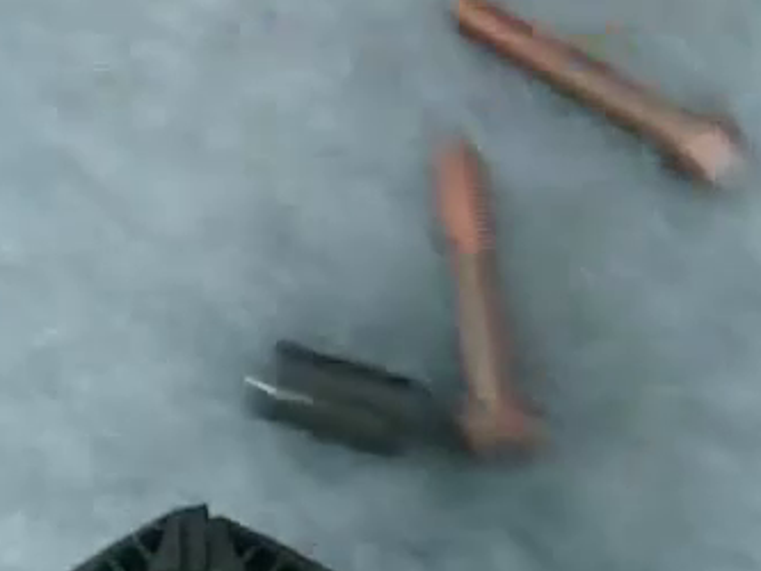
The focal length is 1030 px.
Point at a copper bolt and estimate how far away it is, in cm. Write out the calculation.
Position in the image: (700, 145)
Opposite edges: (456, 23), (742, 166)
Size in pixels = sqrt((742 - 456)^2 + (166 - 23)^2) = 320 px
Actual size: about 7.4 cm
Depth = focal length * actual size / size in pixels = 1030 * 7.4 / 320 = 23.8 cm
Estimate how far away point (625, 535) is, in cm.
22.5
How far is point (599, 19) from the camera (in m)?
0.254
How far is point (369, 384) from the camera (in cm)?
21.9
